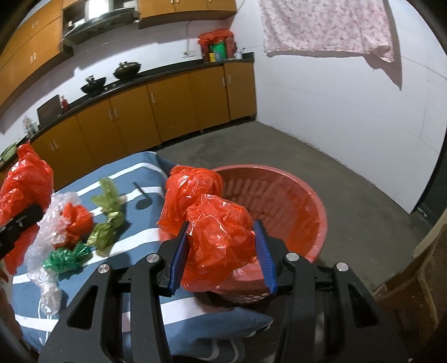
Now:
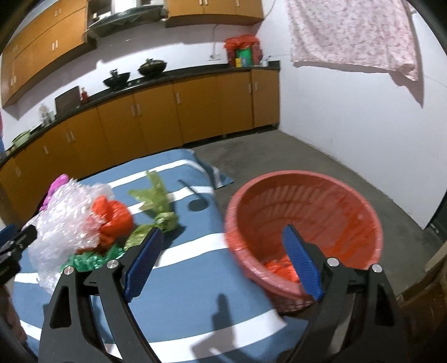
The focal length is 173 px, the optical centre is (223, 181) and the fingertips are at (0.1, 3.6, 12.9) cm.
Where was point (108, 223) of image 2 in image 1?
[73, 223]
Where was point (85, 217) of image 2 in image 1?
[55, 220]
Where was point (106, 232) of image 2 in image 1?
[72, 231]
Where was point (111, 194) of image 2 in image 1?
[78, 200]
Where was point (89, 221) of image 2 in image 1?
[60, 223]
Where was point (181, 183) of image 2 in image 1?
[135, 185]
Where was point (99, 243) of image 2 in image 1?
[67, 240]
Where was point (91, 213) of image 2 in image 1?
[61, 216]
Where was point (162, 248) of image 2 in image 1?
[112, 242]
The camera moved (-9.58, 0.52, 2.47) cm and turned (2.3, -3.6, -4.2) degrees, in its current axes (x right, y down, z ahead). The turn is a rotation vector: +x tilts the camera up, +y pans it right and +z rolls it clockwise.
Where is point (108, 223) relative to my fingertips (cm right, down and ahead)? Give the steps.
In image 1: (73, 223)
Lens distortion: too large to triangulate
Estimated depth: about 20.0 cm
Right of the camera: about -16.2 cm
Down from the camera: about 6.0 cm
Offset = (right, down, depth) - fingertips = (-16.2, 6.0, 20.0) - (0.1, 3.6, 12.9) = (-16.3, 2.4, 7.1) cm
Is that point where the fingertips would close? no
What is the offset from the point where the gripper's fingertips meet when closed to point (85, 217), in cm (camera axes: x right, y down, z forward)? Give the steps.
In image 1: (55, 220)
Lens distortion: too large to triangulate
Estimated depth: about 16.5 cm
Right of the camera: about -17.8 cm
Down from the camera: about 4.7 cm
Offset = (right, down, depth) - fingertips = (-17.8, 4.7, 16.5) - (0.1, 3.6, 12.9) = (-17.9, 1.1, 3.6) cm
Is that point where the fingertips would close? no
